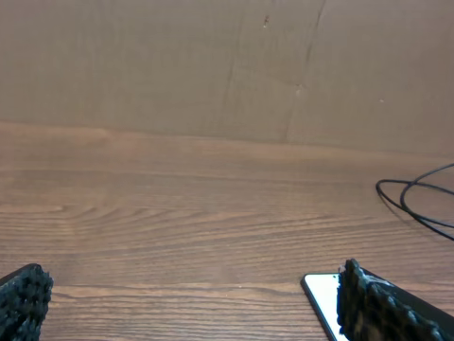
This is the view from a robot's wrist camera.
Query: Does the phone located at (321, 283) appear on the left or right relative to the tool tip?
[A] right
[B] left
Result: A
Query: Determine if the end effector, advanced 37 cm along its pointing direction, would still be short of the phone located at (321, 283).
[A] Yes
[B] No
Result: B
